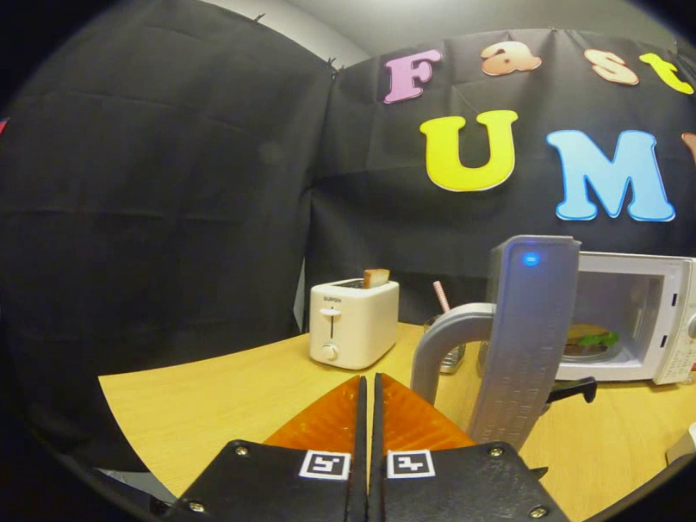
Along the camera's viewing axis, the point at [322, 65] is 104.7 centimetres out.
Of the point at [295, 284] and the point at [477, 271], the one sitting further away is the point at [295, 284].
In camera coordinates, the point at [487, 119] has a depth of 67.2 centimetres.
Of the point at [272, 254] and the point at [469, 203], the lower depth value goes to the point at [469, 203].
